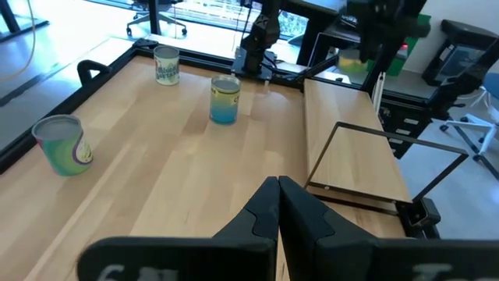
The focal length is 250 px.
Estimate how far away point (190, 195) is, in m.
0.449
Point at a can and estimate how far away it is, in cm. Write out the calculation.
Pixel: (58, 129)
Edges: (51, 116), (73, 174)
Size in pixels = √((73 − 51)² + (174 − 116)²) = 62 px
True size ≈ 10.2 cm
Distance from the camera = focal length × true size / size in pixels = 250 × 10.2 / 62 = 41.1 cm
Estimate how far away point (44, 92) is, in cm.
186.2
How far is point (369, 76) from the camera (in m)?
0.749
